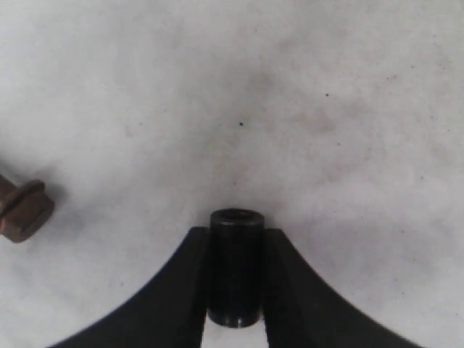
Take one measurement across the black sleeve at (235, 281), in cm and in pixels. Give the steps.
Physical size ≈ 3.6 cm
Endpoints: (234, 328), (237, 209)
Apparent size = sqrt((237 - 234)^2 + (328 - 209)^2) = 119 px
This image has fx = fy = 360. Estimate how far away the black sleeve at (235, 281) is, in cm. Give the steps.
Distance = focal length * physical size / apparent size = 360 * 3.6 / 119 = 10.9 cm
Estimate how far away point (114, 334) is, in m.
0.061
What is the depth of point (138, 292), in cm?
7.7
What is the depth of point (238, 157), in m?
0.121
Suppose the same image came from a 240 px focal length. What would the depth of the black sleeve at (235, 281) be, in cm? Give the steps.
Distance = focal length * physical size / apparent size = 240 * 3.6 / 119 = 7.3 cm
